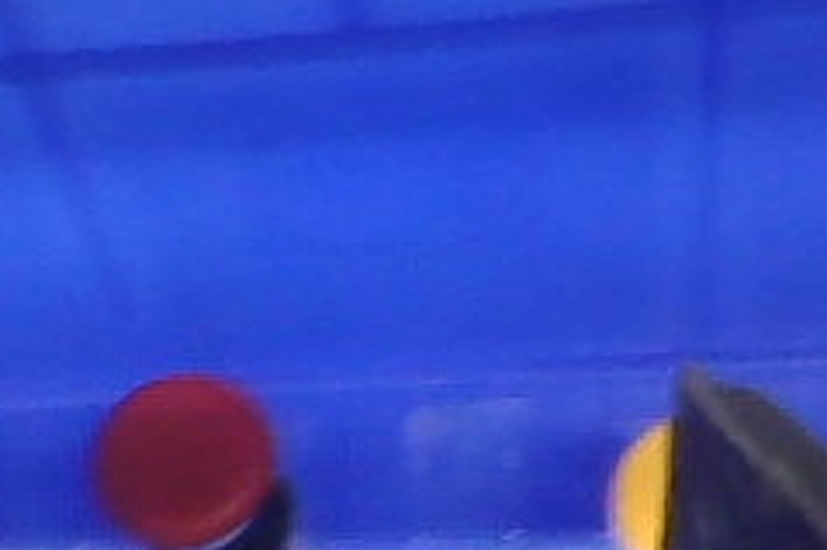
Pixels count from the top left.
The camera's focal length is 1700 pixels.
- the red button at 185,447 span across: 3.6 cm
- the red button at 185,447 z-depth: 34.6 cm
